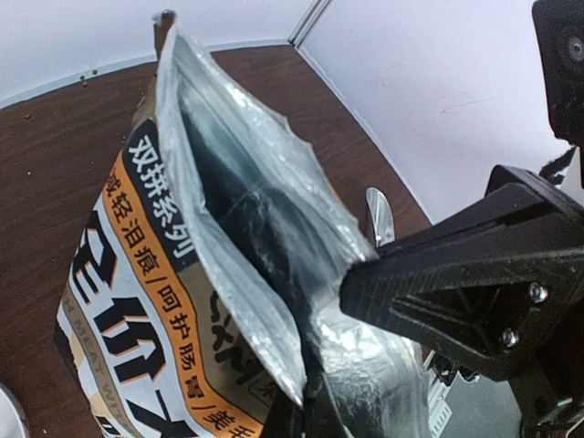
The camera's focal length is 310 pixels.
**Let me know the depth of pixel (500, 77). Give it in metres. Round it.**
0.45 metres.

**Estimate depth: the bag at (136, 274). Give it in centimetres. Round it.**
Somewhere near 11 centimetres.

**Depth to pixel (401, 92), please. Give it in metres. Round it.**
It's about 0.60 metres away.

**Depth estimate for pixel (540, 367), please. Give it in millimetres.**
I'd say 77 millimetres.

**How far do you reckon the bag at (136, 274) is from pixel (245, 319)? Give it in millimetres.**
Estimated: 58 millimetres.

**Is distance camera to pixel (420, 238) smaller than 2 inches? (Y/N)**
N

